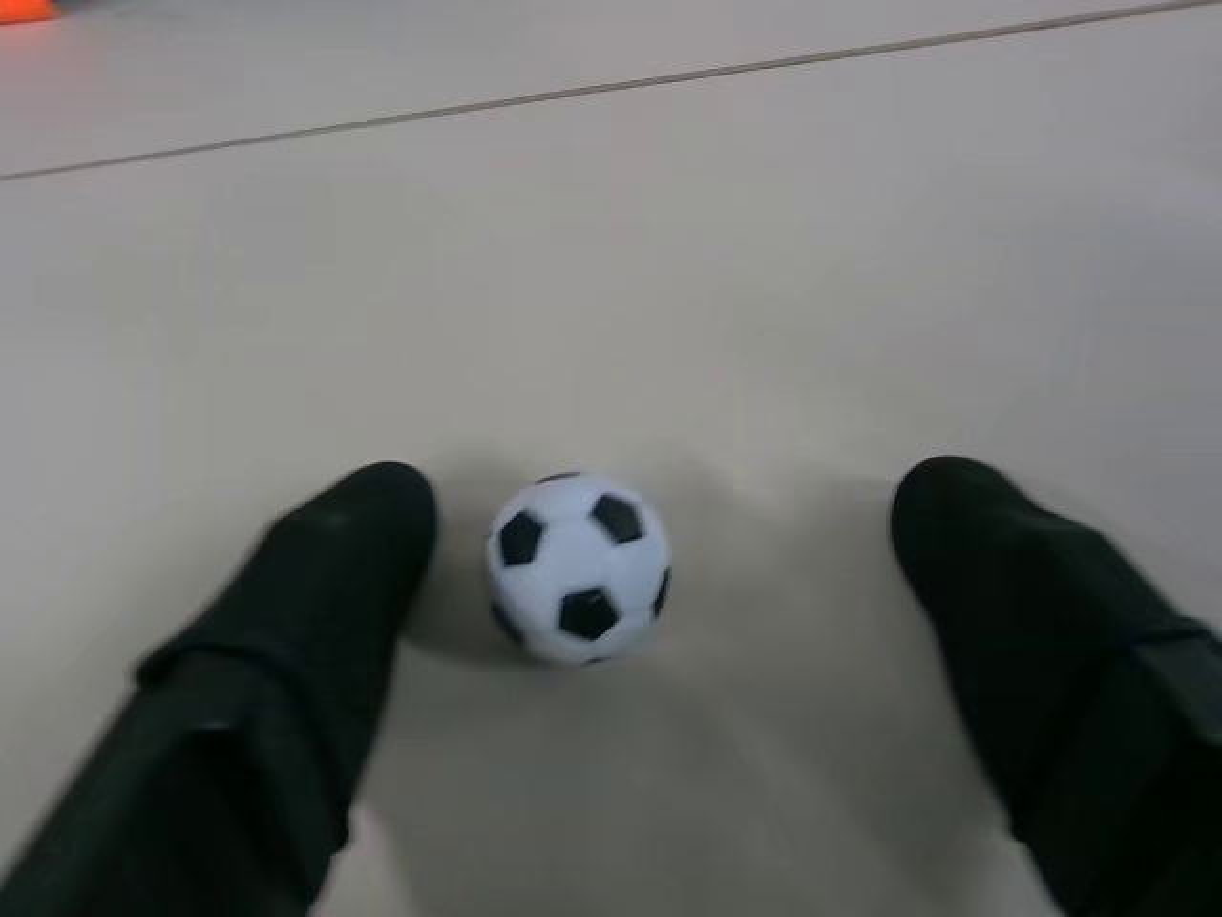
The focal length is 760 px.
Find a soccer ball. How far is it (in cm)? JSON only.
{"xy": [579, 549], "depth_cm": 8.2}
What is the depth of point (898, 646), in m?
0.09
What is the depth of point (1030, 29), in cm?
18.9
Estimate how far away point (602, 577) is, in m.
0.08
